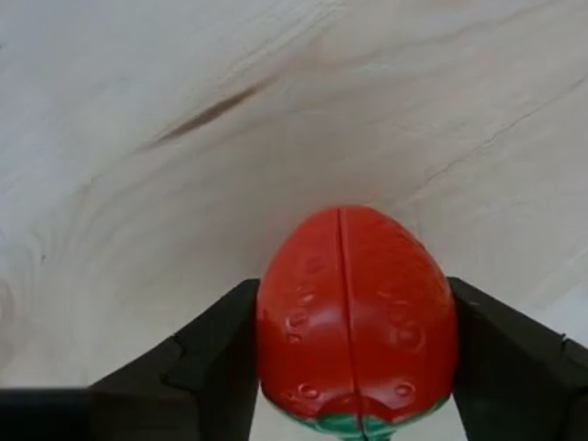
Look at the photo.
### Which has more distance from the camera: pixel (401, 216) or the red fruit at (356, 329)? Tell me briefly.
Farther: pixel (401, 216)

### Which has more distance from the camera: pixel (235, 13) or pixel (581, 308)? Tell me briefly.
Farther: pixel (581, 308)

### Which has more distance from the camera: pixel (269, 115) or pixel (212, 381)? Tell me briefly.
Farther: pixel (269, 115)

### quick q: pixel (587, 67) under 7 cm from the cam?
no

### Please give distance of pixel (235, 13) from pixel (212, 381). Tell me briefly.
About 7.9 cm.

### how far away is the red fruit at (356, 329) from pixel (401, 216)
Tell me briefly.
Straight line: 4.6 cm.

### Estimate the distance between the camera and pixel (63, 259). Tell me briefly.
11.2 cm or so.

